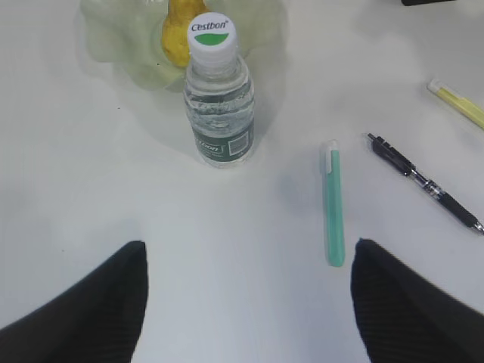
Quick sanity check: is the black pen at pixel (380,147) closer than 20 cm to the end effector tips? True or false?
False

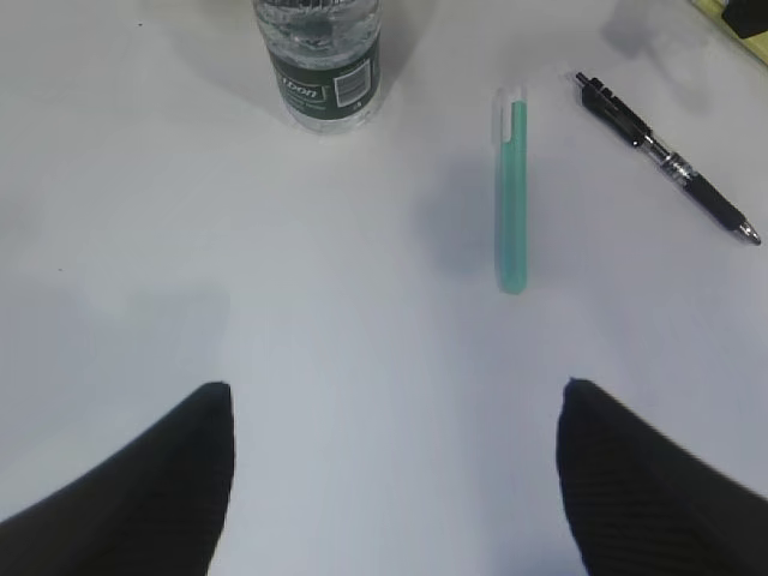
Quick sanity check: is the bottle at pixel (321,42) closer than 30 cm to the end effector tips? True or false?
True

